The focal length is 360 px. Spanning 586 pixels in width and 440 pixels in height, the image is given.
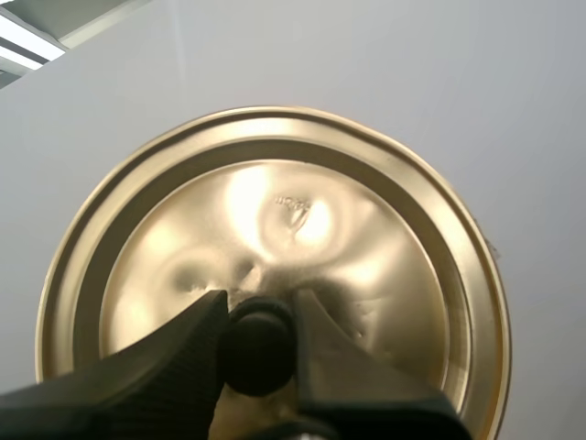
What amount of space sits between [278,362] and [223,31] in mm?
290

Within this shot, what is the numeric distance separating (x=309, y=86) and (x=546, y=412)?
335mm

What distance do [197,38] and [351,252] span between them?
25.7cm

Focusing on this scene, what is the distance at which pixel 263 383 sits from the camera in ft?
0.36

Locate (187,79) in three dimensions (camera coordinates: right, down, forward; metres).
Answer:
(-0.095, -0.118, 0.300)

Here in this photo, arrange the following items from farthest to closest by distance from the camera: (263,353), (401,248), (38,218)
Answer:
(38,218)
(401,248)
(263,353)

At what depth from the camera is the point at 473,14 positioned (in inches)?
11.96

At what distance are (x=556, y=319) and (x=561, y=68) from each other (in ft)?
0.69

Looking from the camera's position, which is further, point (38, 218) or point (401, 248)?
point (38, 218)

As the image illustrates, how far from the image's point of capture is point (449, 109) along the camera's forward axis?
0.30 meters

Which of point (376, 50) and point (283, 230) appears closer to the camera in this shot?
point (283, 230)

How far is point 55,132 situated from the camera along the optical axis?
0.30 meters

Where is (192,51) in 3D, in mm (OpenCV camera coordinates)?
(-91, -143, 303)

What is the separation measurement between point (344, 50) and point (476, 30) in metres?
0.12

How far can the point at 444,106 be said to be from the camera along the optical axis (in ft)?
0.98

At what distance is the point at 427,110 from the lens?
0.977ft

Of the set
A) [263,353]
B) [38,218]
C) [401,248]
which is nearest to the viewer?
[263,353]

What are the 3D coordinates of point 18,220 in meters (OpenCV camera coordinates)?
(-0.230, 0.001, 0.288)

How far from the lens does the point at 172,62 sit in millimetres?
302

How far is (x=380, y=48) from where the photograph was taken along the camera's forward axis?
0.30m

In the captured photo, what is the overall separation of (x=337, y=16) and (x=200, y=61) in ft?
0.41

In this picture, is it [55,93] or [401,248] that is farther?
[55,93]

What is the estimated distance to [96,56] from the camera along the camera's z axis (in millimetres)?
304
